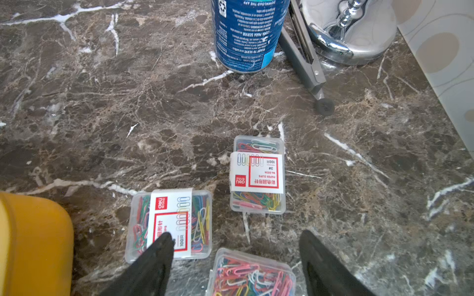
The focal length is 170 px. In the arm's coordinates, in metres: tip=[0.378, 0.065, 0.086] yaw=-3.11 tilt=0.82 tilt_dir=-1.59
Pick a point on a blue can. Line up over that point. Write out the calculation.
Blue can: at (246, 33)
Spot straight below the gripper: (233, 230)
Error right in the picture ≈ 0.010 m
Error up in the picture ≈ 0.175 m
Picture right, in the arm's axes = (cos(yaw), sin(yaw)) = (cos(-3.11), sin(-3.11)) = (-1.000, -0.032)
Picture up, in the arm's axes = (-sin(yaw), cos(yaw)) = (0.032, -1.000)
Move = error right · picture right + error up · picture up = 0.010 · (-1.000, -0.032) + 0.175 · (0.032, -1.000) = (-0.004, -0.175) m
New position = tip + move = (0.378, 0.065) + (-0.004, -0.175) = (0.374, -0.110) m
Distance to move = √((-0.004)² + (-0.175)²) = 0.175 m
Lined up before the move (within 0.02 m)? 0.175 ≥ 0.02, so no
